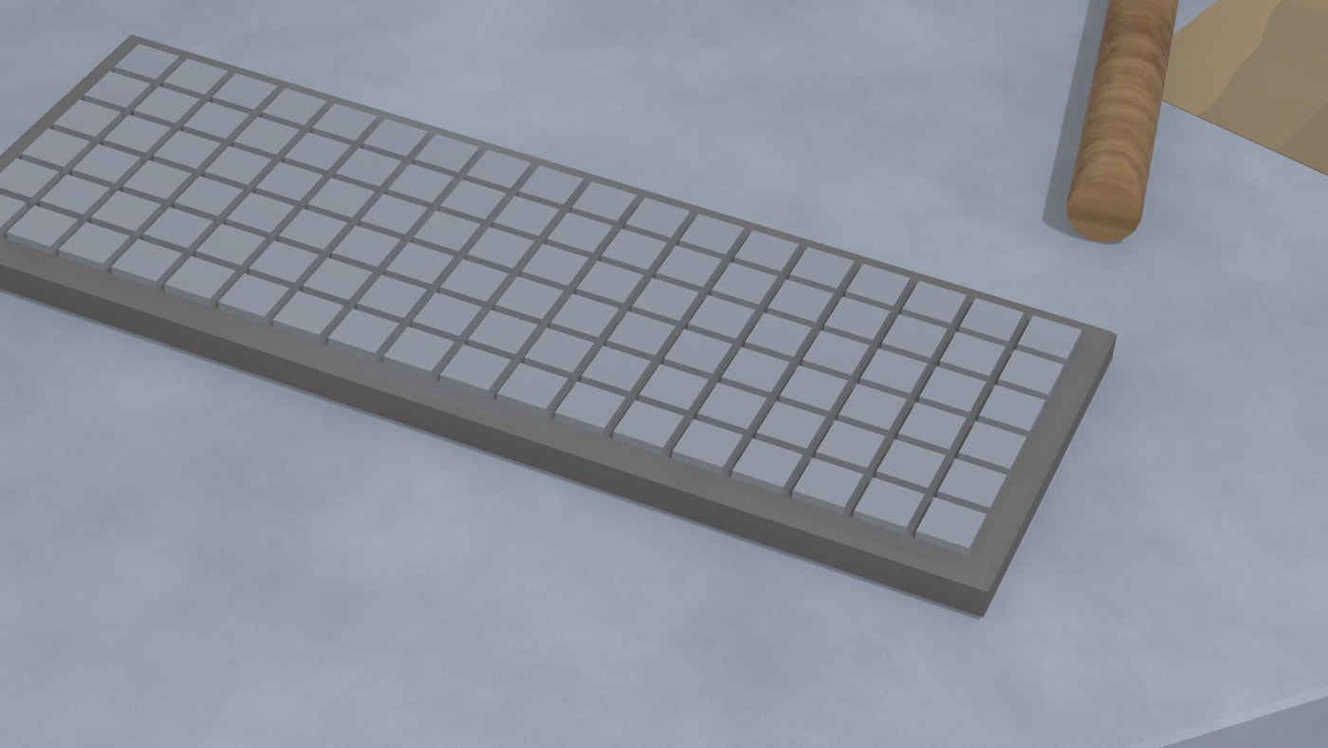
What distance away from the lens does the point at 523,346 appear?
885 millimetres

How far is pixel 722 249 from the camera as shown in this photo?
0.927 meters

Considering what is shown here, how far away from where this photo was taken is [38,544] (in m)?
0.829

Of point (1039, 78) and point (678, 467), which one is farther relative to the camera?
point (1039, 78)

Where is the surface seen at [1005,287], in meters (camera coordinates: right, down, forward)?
(0.112, -0.028, 0.949)

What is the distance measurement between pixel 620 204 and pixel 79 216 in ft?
0.568

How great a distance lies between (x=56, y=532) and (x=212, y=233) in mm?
127

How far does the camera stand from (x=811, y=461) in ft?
2.792

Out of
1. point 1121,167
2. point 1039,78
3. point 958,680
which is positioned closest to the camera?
point 958,680

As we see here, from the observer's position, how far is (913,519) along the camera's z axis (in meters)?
0.839

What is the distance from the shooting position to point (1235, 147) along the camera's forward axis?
1018 millimetres

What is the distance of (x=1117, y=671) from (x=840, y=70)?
30.3 cm

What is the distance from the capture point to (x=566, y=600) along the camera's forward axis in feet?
2.706

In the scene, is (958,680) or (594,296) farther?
(594,296)

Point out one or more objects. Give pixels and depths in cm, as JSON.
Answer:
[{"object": "keyboard", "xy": [553, 317], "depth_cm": 90.0}]

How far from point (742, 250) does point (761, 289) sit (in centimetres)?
2.1

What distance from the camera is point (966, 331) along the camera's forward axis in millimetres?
905

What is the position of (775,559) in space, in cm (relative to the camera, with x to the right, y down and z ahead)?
(3.2, 5.4, 84.3)
